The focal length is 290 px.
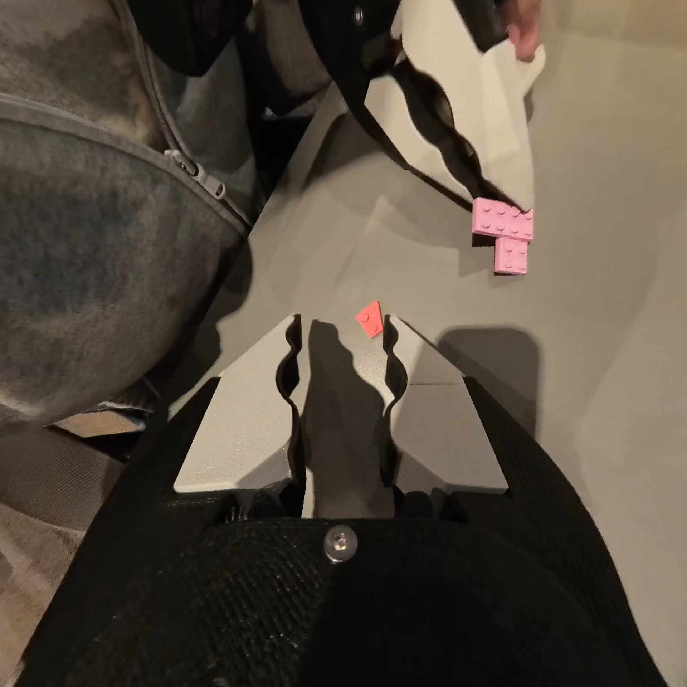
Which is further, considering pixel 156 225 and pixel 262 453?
pixel 156 225

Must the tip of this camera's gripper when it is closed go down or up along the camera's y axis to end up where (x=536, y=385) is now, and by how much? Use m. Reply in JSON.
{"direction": "down", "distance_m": 0.034}

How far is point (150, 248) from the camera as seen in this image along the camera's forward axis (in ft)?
0.490

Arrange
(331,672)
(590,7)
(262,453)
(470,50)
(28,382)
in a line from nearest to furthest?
(331,672)
(262,453)
(470,50)
(28,382)
(590,7)

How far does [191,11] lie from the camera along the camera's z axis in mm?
102

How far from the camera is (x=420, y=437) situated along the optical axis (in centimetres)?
7.4

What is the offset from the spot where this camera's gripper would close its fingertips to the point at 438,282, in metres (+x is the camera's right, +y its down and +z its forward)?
(0.052, -0.019, 0.003)

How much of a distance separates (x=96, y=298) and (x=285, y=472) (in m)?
0.132

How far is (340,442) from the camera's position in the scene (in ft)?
0.508

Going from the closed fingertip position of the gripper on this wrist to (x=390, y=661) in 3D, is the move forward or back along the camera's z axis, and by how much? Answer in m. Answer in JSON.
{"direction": "back", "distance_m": 0.115}

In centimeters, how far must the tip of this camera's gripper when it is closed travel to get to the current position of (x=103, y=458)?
32.0

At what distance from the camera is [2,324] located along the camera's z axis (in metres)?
0.112

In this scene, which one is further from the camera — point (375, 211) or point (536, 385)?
point (375, 211)

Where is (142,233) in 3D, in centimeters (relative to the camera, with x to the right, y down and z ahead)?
(-10.1, -5.5, 14.5)

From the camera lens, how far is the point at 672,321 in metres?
0.127

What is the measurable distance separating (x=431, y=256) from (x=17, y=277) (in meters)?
0.184

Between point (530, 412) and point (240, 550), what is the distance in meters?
0.136

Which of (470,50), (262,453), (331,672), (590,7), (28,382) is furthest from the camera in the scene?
(590,7)

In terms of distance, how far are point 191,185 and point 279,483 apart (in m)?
0.165

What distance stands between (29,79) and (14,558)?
1.676 m

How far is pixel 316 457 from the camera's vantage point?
0.513ft

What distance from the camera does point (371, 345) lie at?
16.0 cm

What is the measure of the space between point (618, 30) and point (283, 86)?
0.216 meters

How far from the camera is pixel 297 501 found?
0.506 ft

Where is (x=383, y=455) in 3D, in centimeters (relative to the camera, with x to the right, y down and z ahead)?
(2.0, 5.7, 14.6)

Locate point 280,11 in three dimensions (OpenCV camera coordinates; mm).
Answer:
(-42, -222, 193)

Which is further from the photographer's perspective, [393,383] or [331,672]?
[393,383]
